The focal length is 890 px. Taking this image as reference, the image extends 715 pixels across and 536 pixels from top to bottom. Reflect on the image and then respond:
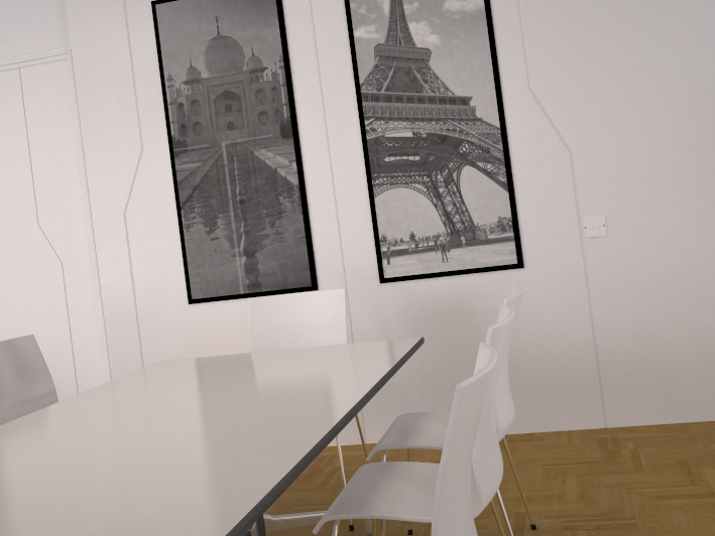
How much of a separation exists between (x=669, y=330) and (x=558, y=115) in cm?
125

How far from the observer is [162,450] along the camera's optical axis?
7.40 ft

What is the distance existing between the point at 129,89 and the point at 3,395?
2.28 m

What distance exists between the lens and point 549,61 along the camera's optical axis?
465cm

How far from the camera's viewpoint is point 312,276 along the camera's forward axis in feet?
16.5

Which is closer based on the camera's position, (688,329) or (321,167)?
(688,329)

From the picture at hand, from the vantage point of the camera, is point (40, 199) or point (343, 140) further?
point (40, 199)

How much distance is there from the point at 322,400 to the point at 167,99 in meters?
3.00

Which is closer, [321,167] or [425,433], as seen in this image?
[425,433]

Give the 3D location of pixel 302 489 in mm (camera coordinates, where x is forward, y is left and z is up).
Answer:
(4323, 264, -1050)

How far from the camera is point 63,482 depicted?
2067mm

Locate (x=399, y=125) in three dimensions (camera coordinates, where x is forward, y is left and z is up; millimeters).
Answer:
(4834, -231, 777)

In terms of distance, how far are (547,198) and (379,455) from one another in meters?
1.61

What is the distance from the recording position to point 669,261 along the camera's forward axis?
4602 millimetres

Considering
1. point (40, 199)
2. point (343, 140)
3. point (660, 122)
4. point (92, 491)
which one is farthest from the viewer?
point (40, 199)

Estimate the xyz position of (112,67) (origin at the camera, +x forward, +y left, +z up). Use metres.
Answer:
(5.20, 1.45, 1.19)

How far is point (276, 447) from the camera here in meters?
2.14

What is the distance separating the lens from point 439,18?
4.74 m

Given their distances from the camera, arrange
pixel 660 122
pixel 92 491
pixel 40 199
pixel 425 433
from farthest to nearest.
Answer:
pixel 40 199
pixel 660 122
pixel 425 433
pixel 92 491

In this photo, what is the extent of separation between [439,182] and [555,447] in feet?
4.87

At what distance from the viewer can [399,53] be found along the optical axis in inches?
189

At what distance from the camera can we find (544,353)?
4.78 metres

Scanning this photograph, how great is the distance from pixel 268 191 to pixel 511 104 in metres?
1.43
